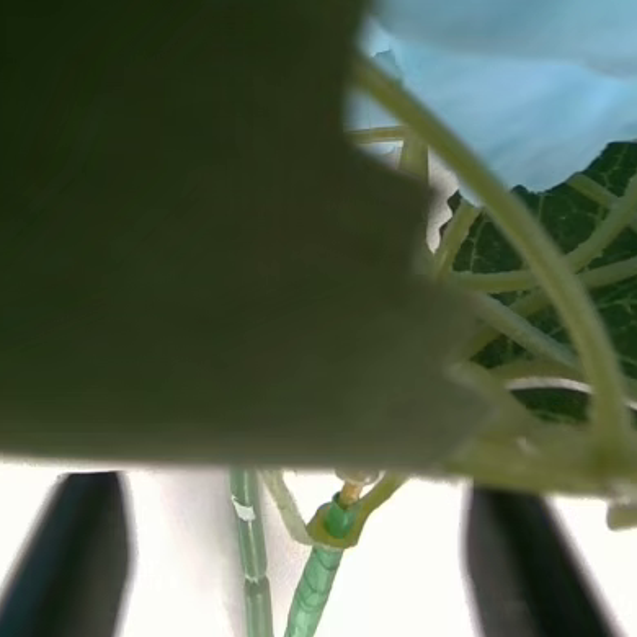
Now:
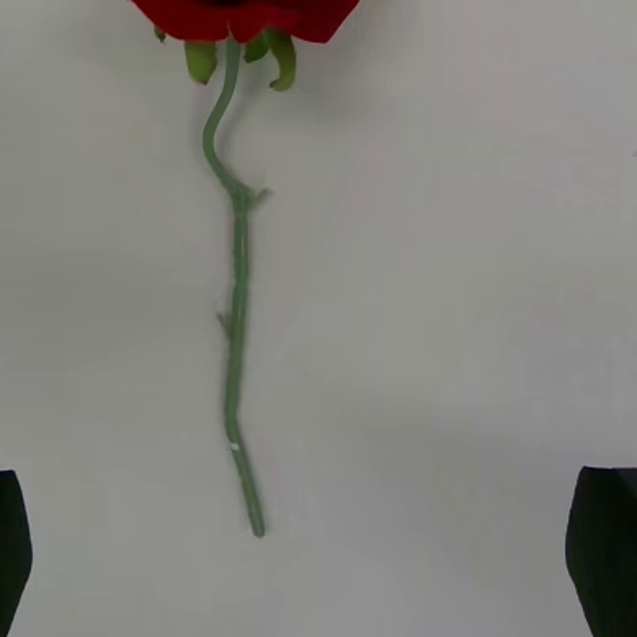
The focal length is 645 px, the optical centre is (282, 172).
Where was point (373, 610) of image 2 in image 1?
out of view
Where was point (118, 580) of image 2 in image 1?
out of view
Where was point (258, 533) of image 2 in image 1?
out of view
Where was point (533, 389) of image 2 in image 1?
out of view
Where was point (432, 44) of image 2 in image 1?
out of view
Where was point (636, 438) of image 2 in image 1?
out of view
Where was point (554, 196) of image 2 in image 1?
out of view
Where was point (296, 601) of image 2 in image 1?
out of view
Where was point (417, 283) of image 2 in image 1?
out of view
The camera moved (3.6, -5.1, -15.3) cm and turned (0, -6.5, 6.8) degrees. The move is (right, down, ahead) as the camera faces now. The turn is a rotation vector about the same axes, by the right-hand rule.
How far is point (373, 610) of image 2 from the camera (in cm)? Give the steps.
Same point in image 1: out of view, so can't triangulate
Estimated depth ≈ 30.2 cm
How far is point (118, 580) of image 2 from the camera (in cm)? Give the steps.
Same point in image 1: out of view, so can't triangulate
Estimated depth ≈ 32.5 cm
